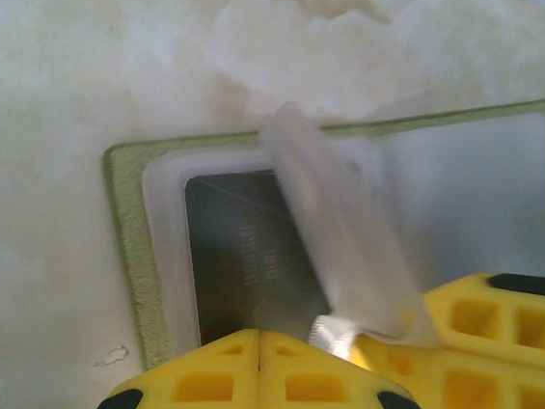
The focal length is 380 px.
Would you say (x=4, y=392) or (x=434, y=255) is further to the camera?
(x=434, y=255)

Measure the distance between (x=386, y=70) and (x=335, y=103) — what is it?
1.08 inches

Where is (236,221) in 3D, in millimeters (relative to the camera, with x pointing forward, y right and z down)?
(103, -10, 5)

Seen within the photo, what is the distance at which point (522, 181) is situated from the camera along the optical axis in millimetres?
181

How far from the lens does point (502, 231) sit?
0.172 m

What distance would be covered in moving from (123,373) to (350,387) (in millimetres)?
55

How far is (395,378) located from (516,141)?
14.5 centimetres

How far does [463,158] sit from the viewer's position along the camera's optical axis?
0.511 ft

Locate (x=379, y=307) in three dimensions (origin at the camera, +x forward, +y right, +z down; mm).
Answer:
(88, 25, 24)

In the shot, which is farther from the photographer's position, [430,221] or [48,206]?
[430,221]

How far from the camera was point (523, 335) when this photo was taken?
0.091 m

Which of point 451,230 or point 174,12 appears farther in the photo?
point 451,230

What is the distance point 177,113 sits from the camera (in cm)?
9.5

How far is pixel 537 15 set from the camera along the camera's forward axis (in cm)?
18.9

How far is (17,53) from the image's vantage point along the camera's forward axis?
7.6 cm

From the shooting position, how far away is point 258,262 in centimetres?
10.7

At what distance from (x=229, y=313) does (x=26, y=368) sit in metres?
0.048
